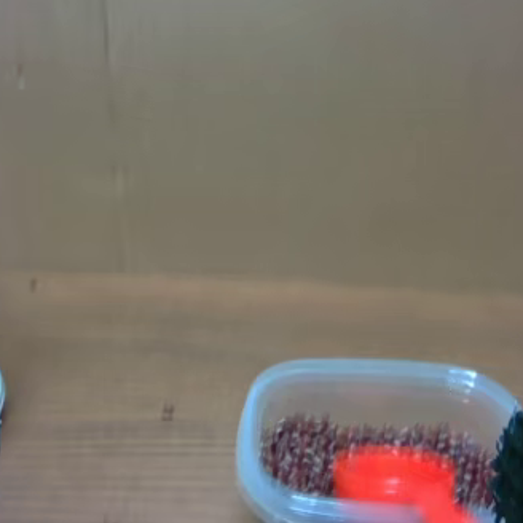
(1) gripper-frame offset to the scoop at pixel (x=386, y=474)?
Solution: Right 73 mm, then down 163 mm, then forward 137 mm
